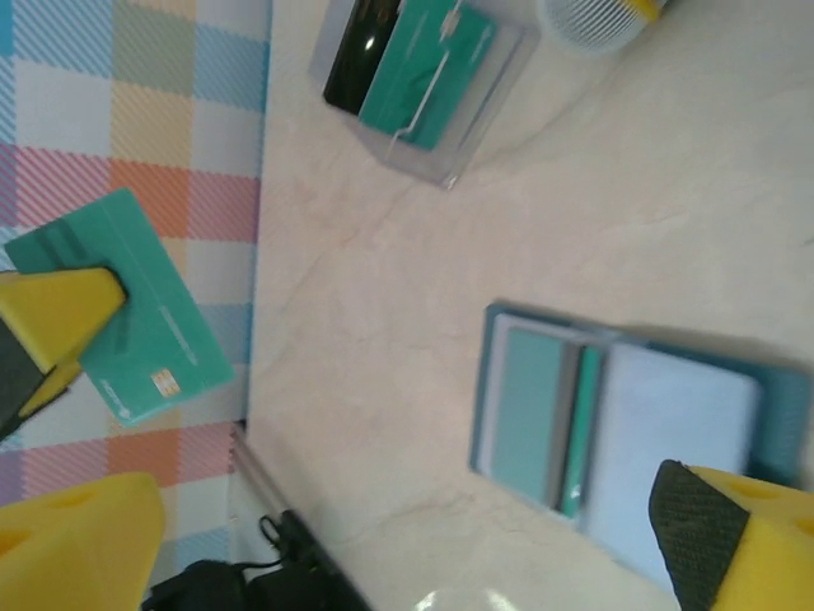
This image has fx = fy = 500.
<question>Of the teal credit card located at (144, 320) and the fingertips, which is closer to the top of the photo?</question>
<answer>The teal credit card located at (144, 320).</answer>
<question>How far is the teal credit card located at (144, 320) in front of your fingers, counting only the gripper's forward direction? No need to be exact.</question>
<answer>11 centimeters.</answer>
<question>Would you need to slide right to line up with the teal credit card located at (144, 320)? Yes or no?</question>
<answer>No.</answer>
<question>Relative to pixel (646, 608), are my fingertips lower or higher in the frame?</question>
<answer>Higher.</answer>
